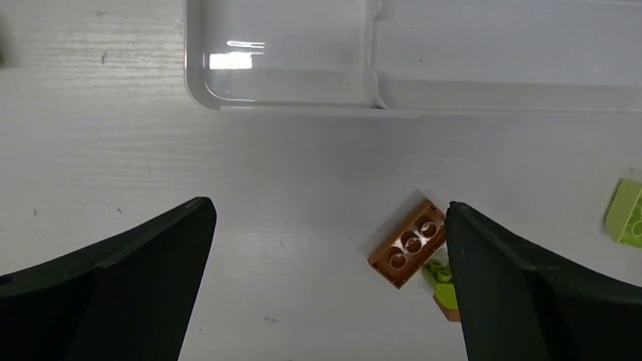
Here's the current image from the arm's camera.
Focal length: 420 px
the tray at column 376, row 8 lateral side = Right
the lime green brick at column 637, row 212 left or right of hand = Right
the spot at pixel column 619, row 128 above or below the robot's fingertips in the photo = Above
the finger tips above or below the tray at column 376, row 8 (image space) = Below
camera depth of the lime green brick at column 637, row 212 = 12.5 in
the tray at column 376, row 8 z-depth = 10.6 in
